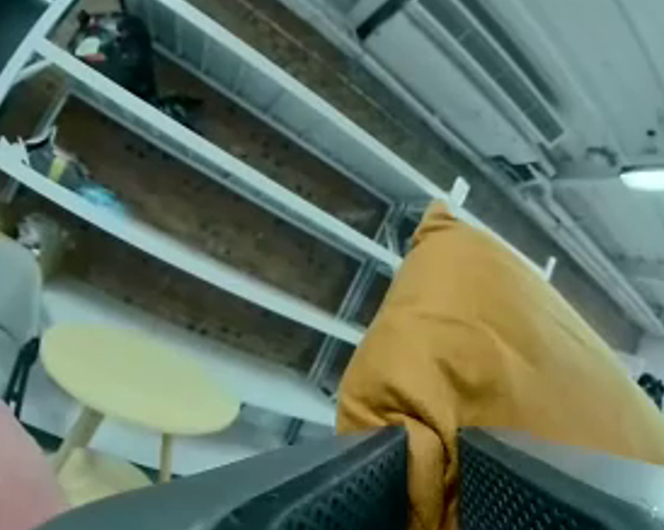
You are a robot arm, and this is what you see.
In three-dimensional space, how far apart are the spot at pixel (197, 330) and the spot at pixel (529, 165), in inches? About 98.1in, straight-line.
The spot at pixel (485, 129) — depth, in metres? The depth is 2.249m.
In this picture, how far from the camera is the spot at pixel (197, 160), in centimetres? Looks like 195.0cm.
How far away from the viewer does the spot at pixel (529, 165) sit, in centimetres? 239.2cm from the camera.
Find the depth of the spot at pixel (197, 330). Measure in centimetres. Around 214.4cm.
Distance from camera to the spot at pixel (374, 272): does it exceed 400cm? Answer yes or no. No.
